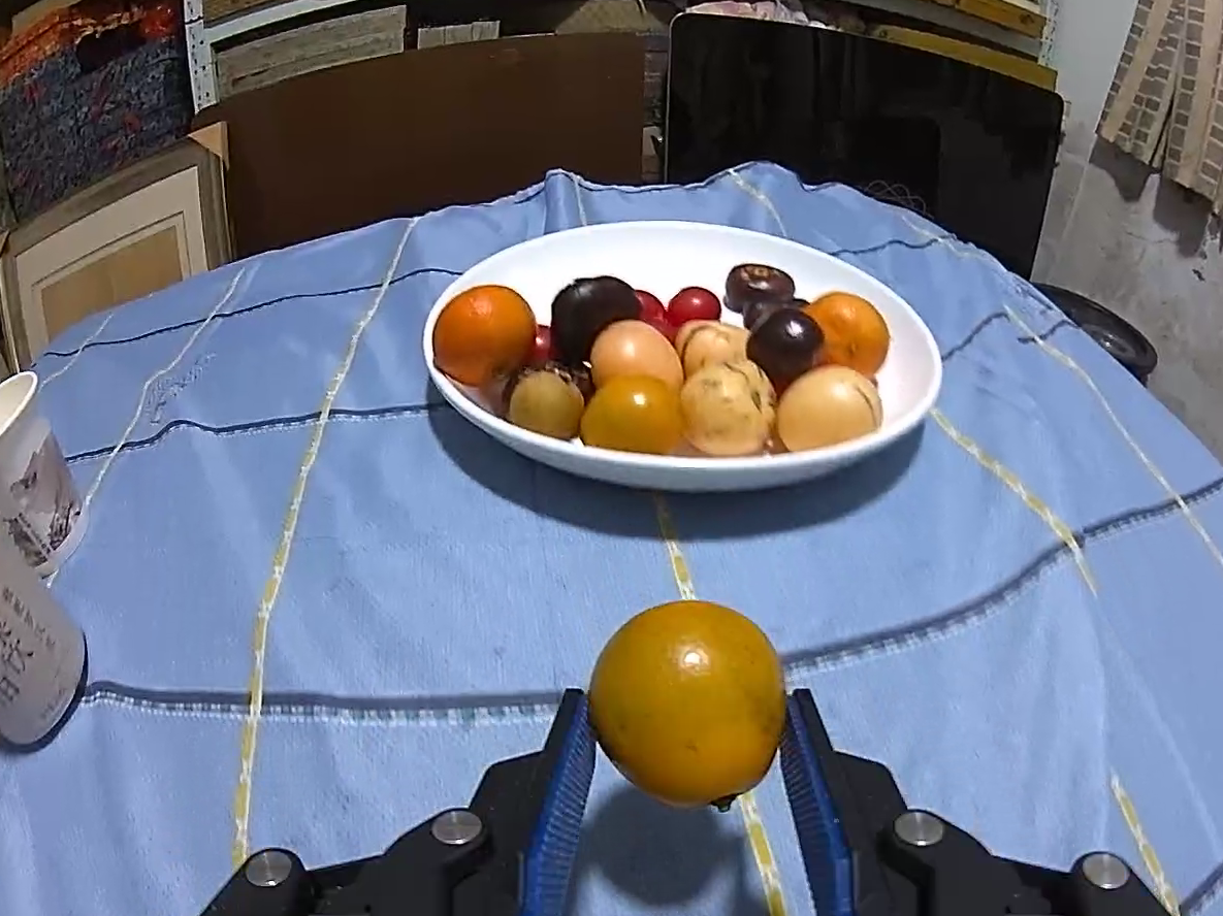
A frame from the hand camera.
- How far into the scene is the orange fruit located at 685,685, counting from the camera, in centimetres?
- Maybe 10.5 cm.
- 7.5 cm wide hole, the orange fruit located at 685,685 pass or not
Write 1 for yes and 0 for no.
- 1
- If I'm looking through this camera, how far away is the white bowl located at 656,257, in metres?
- 0.378 m from the camera.
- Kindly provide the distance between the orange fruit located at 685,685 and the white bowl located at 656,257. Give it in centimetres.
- Somewhere around 34.7 cm.
